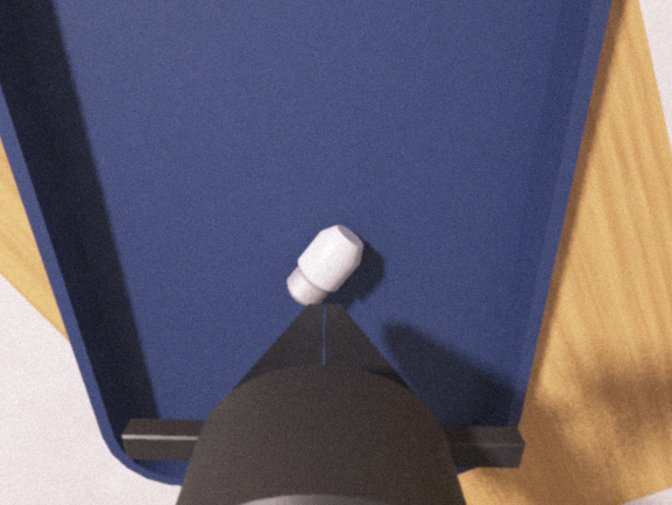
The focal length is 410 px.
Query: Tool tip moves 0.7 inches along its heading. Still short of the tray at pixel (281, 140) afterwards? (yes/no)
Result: yes
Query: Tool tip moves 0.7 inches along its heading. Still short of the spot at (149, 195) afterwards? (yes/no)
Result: yes
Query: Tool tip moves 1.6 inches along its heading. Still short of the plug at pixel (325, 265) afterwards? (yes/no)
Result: no
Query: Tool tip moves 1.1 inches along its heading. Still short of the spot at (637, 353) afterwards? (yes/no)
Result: yes
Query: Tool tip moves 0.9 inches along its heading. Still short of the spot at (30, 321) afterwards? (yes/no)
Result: yes
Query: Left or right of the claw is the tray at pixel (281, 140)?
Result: Left, I think.
